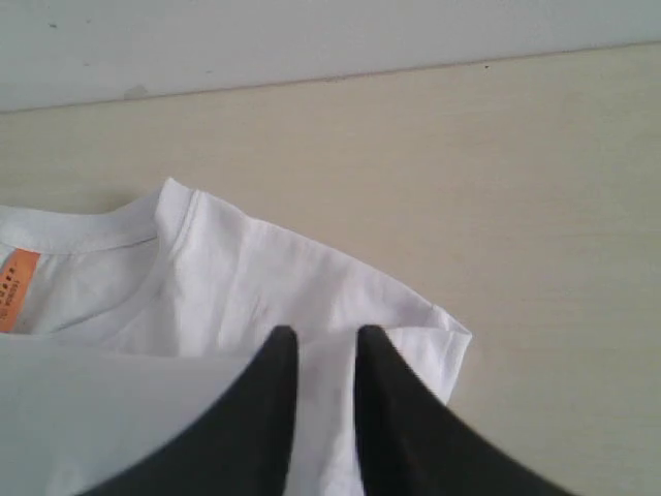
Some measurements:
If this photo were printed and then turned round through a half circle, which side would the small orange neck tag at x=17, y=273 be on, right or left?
right
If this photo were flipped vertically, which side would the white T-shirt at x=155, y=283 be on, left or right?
left
